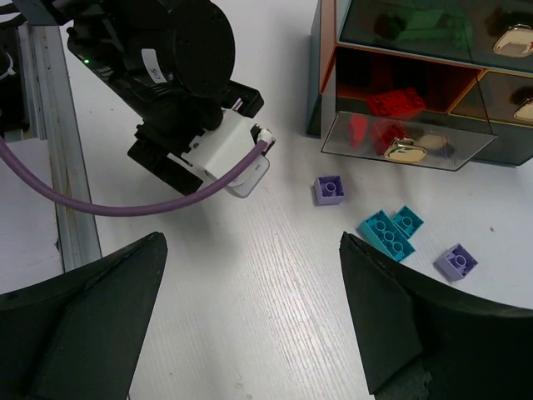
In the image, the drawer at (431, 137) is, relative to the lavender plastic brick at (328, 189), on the right.
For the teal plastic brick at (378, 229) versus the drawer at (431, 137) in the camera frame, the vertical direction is down.
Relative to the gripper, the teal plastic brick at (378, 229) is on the right.
